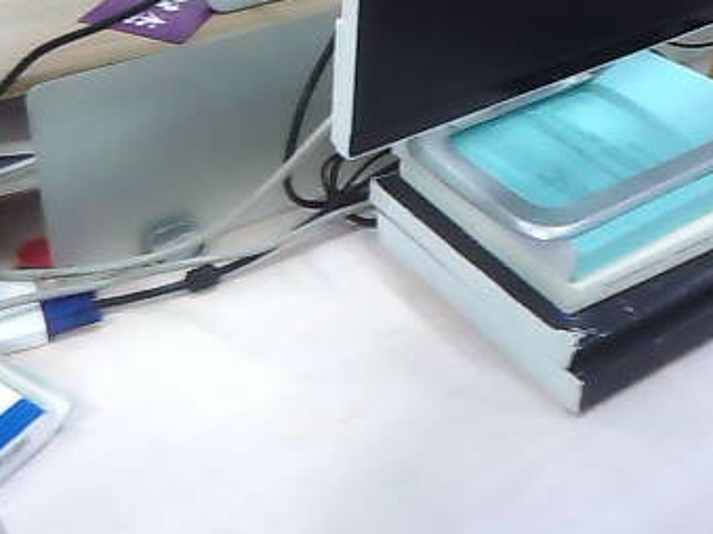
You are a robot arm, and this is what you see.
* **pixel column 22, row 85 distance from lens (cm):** 62.4
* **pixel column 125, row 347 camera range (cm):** 63.2
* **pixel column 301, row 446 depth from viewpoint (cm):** 57.9
